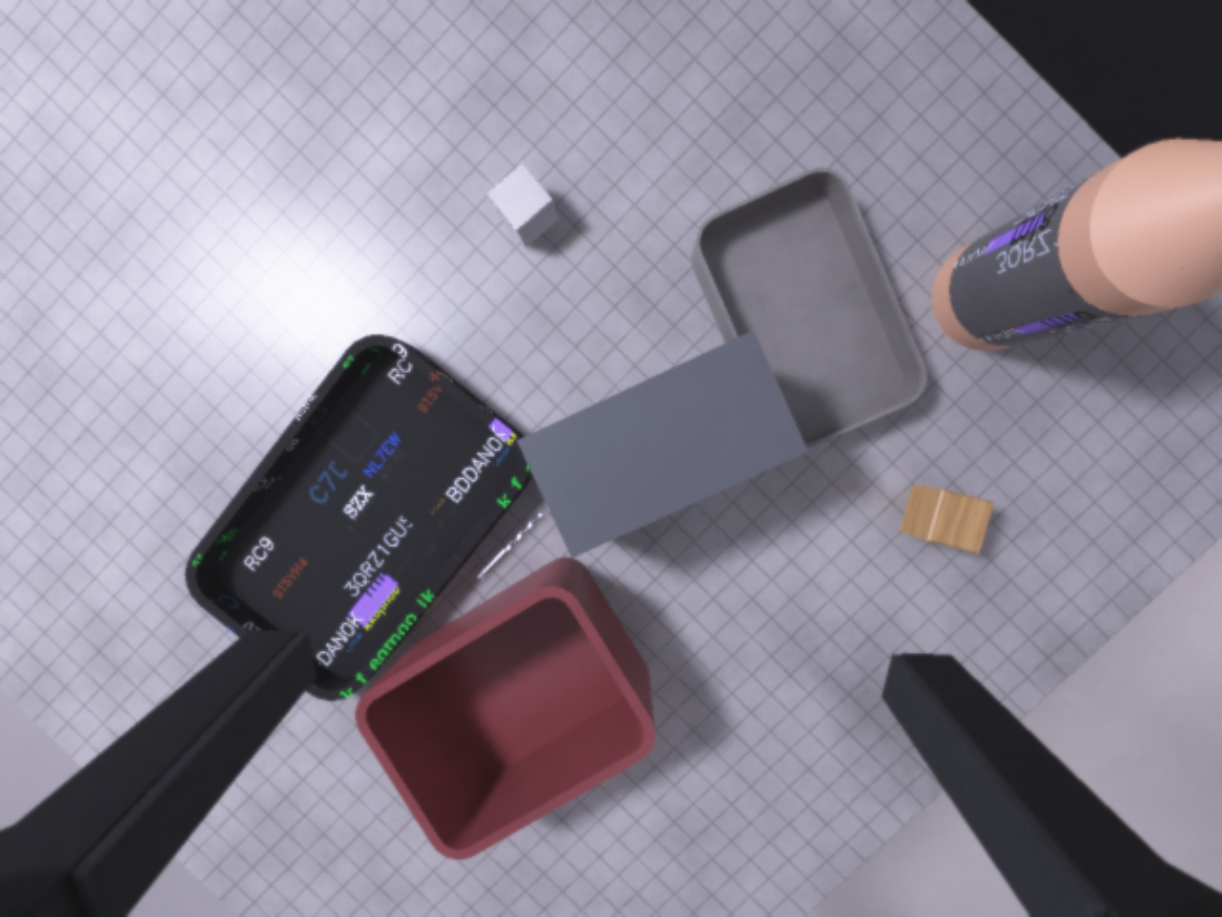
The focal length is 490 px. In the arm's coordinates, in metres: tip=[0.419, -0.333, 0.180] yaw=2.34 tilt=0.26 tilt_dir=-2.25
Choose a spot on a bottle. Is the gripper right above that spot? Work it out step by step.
Bottle: pixel (1093, 253)
Where the gripper would land: (615, 526)
Error right in the image ~ 0.176 m
Error up in the image ~ 0.115 m
Image right, in the arm's axes = (cos(yaw), sin(yaw)) = (cos(2.34), sin(2.34)) = (-0.696, 0.718)
Image up, in the arm's axes = (-sin(yaw), cos(yaw)) = (-0.718, -0.696)
Move = error right * image right + error up * image up = 0.176 * (-0.696, 0.718) + 0.115 * (-0.718, -0.696) = (-0.205, 0.046) m
New position = tip + move = (0.419, -0.333) + (-0.205, 0.046) = (0.214, -0.287) m
Distance to move = sqrt((-0.205)**2 + 0.046**2) = 0.210 m
Lined up (within 0.02 m)? 0.210 >= 0.02, so no
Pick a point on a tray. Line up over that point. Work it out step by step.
Tray: pixel (361, 512)
Where the gripper would land: (615, 526)
Error right in the image ~ -0.152 m
Error up in the image ~ -0.010 m (measured in the arm's xy plane; from this camera angle, the point appears above the landing spot)
Image right, in the arm's axes = (cos(yaw), sin(yaw)) = (cos(2.34), sin(2.34)) = (-0.696, 0.718)
Image up, in the arm's axes = (-sin(yaw), cos(yaw)) = (-0.718, -0.696)
Move = error right * image right + error up * image up = -0.152 * (-0.696, 0.718) + (-0.010) * (-0.718, -0.696) = (0.113, -0.102) m
New position = tip + move = (0.419, -0.333) + (0.113, -0.102) = (0.532, -0.435) m
Distance to move = sqrt(0.113**2 + (-0.102)**2) = 0.152 m
Lined up before the move (within 0.02 m)? 0.152 >= 0.02, so no
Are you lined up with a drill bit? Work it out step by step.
Drill bit: pixel (508, 547)
Where the gripper would land: (615, 526)
Error right in the image ~ -0.064 m
Error up in the image ~ -0.027 m
Image right, in the arm's axes = (cos(yaw), sin(yaw)) = (cos(2.34), sin(2.34)) = (-0.696, 0.718)
Image up, in the arm's axes = (-sin(yaw), cos(yaw)) = (-0.718, -0.696)
Move = error right * image right + error up * image up = -0.064 * (-0.696, 0.718) + (-0.027) * (-0.718, -0.696) = (0.064, -0.027) m
New position = tip + move = (0.419, -0.333) + (0.064, -0.027) = (0.483, -0.360) m
Distance to move = sqrt(0.064**2 + (-0.027)**2) = 0.069 m
Lined up (within 0.02 m)? 0.069 >= 0.02, so no
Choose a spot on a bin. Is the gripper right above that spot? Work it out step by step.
Bin: pixel (510, 709)
Where the gripper would land: (615, 526)
Error right in the image ~ -0.060 m
Error up in the image ~ -0.125 m
Image right, in the arm's axes = (cos(yaw), sin(yaw)) = (cos(2.34), sin(2.34)) = (-0.696, 0.718)
Image up, in the arm's axes = (-sin(yaw), cos(yaw)) = (-0.718, -0.696)
Move = error right * image right + error up * image up = -0.060 * (-0.696, 0.718) + (-0.125) * (-0.718, -0.696) = (0.132, 0.044) m
New position = tip + move = (0.419, -0.333) + (0.132, 0.044) = (0.551, -0.289) m
Distance to move = sqrt(0.132**2 + 0.044**2) = 0.139 m
Lined up (within 0.02 m)? 0.139 >= 0.02, so no
